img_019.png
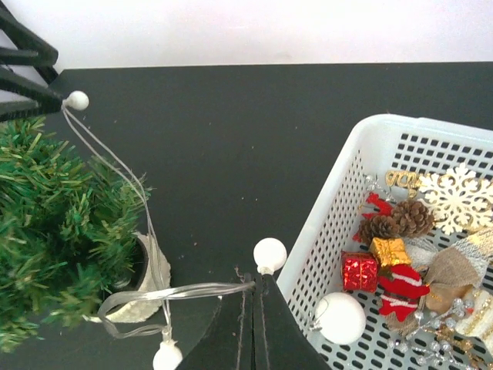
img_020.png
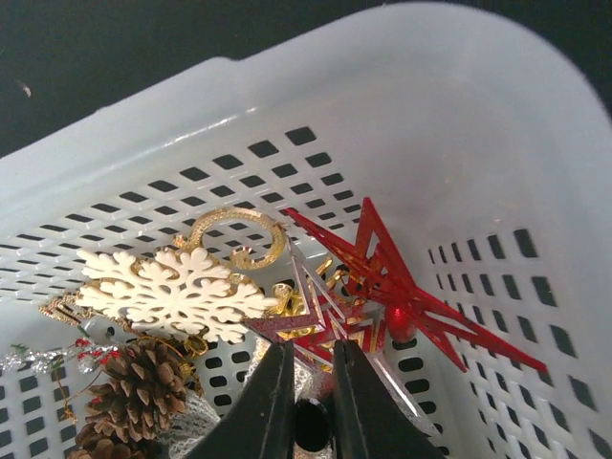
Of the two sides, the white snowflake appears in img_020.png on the left.
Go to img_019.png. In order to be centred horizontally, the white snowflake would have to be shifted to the left.
